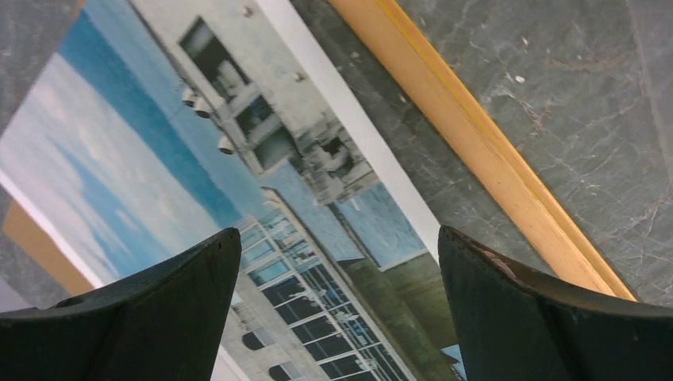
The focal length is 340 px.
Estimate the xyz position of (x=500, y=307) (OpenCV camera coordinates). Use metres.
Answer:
(0.042, 0.031, 0.091)

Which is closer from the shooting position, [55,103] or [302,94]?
[302,94]

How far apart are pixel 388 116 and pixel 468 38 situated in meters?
0.051

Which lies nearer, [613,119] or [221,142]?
[613,119]

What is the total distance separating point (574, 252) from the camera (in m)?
0.169

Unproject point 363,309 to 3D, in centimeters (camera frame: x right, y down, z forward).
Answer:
(1.5, 7.8, 22.8)

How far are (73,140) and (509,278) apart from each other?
0.300m

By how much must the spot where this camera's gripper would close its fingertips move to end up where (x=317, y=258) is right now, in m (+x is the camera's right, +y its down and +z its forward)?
(-0.014, 0.025, 0.076)

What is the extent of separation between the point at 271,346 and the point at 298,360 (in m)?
0.024

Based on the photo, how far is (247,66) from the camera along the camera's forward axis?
191 mm

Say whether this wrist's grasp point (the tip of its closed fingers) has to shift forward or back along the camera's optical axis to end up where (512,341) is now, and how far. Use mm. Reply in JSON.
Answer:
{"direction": "back", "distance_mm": 65}

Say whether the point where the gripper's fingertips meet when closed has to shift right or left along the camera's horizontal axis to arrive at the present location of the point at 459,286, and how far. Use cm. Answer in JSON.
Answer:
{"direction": "right", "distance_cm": 4.3}

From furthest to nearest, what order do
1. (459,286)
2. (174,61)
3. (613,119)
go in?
(174,61), (613,119), (459,286)

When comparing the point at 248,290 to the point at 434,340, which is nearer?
the point at 434,340

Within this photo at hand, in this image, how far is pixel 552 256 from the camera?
0.174 meters

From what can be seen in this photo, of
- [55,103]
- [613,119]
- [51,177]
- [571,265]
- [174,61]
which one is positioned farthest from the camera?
[51,177]

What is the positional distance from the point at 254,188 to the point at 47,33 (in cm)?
17.3

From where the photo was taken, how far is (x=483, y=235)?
0.186 meters

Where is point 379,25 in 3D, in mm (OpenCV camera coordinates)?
(18, -78, 160)

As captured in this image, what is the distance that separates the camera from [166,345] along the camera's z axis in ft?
0.282

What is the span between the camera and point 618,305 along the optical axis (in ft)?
0.219

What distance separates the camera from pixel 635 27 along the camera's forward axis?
136 mm

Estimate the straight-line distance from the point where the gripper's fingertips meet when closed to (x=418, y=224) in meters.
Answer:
0.064

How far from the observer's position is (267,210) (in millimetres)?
223

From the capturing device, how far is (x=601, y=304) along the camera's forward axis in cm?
6.8

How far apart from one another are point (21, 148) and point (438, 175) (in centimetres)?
32.3

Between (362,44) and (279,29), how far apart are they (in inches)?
1.77
